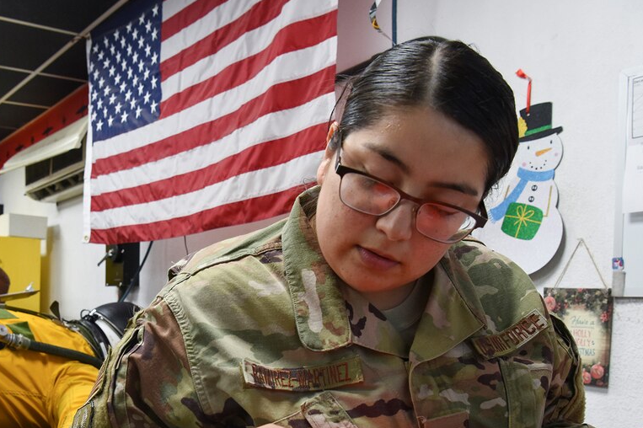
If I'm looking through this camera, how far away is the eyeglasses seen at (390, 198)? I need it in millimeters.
The eyeglasses seen at (390, 198) sits about 741 millimeters away.
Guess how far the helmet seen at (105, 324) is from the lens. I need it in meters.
Maybe 1.929 meters.
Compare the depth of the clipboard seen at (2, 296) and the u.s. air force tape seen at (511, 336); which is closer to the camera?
Looks like the u.s. air force tape.
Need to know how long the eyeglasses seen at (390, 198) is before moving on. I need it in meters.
About 0.151 meters.
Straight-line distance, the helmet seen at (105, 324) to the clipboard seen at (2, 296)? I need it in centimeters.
Roughly 31.3 centimeters.
